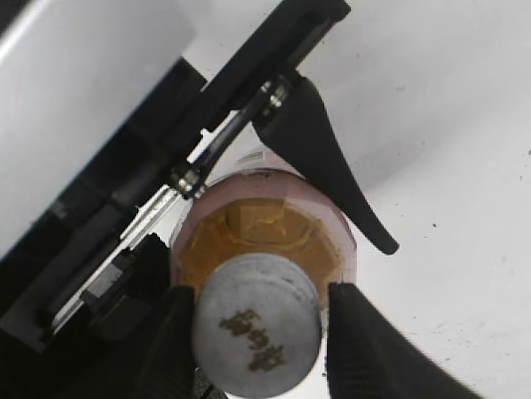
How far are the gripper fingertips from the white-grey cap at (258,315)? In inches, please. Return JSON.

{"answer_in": 0.7}

